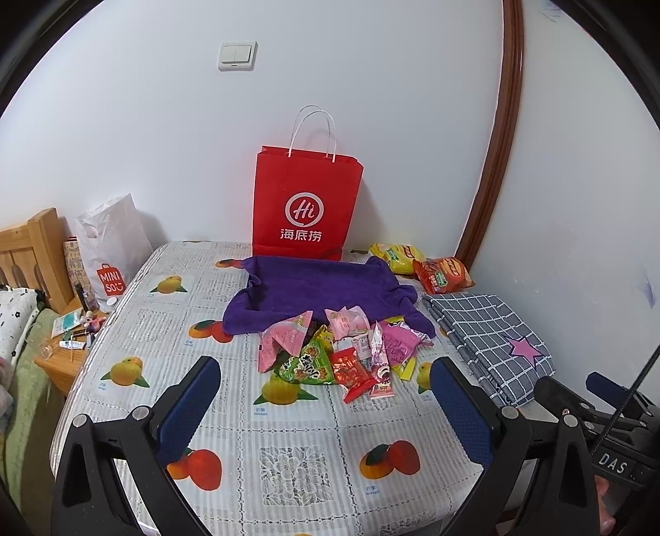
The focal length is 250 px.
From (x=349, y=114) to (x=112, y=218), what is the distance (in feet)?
2.088

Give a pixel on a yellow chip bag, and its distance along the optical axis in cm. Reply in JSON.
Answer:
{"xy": [392, 255], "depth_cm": 66.1}

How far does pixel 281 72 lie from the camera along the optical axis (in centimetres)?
43.8

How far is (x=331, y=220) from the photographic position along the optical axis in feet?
1.873

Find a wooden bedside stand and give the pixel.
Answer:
(62,351)

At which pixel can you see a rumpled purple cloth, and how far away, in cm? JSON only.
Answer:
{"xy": [318, 289], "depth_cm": 55.2}

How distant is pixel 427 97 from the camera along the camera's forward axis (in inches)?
20.19

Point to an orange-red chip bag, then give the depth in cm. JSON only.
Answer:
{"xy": [444, 274], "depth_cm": 62.5}

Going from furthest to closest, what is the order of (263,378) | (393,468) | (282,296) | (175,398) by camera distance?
(282,296) → (263,378) → (393,468) → (175,398)

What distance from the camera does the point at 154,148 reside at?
48.1 centimetres

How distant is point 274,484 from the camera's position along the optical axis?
214 millimetres

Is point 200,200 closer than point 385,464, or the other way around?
point 385,464

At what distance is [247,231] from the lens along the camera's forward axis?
2.224ft

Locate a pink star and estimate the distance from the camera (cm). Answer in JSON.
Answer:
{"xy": [526, 350], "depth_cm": 42.4}

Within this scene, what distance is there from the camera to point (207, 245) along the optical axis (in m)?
0.649

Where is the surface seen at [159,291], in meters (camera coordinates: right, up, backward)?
(-0.350, -0.010, -0.450)

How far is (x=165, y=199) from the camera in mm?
571

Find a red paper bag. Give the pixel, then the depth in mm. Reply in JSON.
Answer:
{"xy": [305, 206], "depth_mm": 536}

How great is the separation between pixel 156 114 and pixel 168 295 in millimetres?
477

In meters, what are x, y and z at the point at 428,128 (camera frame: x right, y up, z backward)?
(0.291, 0.447, -0.570)

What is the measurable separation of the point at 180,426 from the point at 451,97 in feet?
2.787

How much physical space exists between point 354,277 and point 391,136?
0.397m

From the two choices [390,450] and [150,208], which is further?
[150,208]
